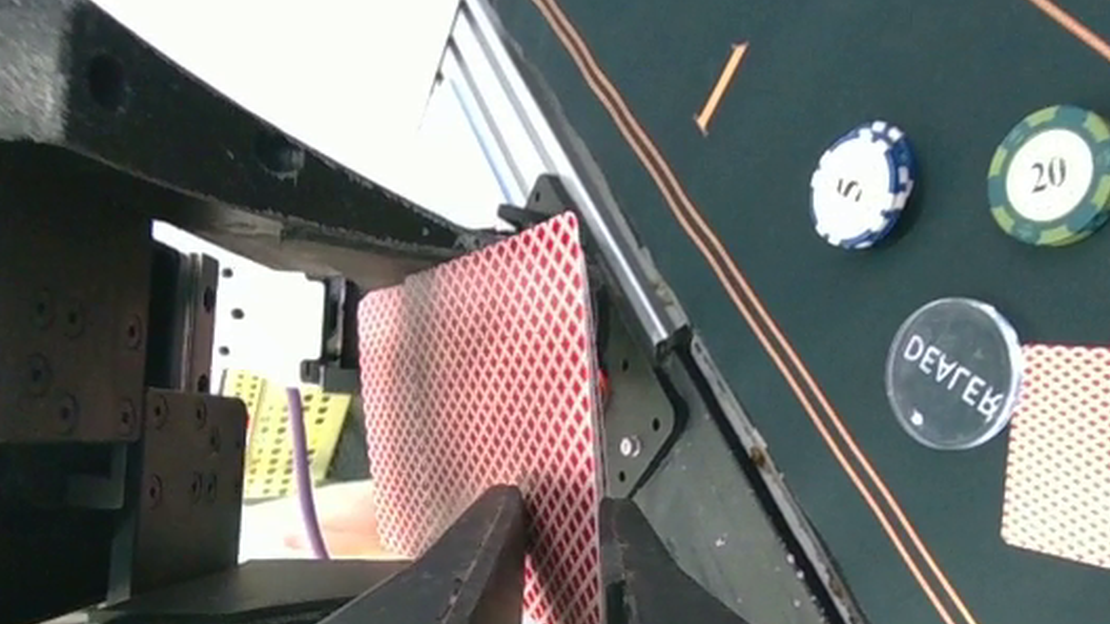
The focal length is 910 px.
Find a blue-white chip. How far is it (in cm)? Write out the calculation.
Location: (867, 167)
Edge pixels: (832, 242), (891, 125)
Size in the image = √((891 − 832)² + (242 − 125)²) = 131 px
Physical size ≈ 4.5 cm
Depth = focal length × physical size / size in the image = 910 × 4.5 / 131 = 31.3 cm
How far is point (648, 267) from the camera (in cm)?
45.8
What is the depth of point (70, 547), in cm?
15.8
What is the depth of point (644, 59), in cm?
45.9
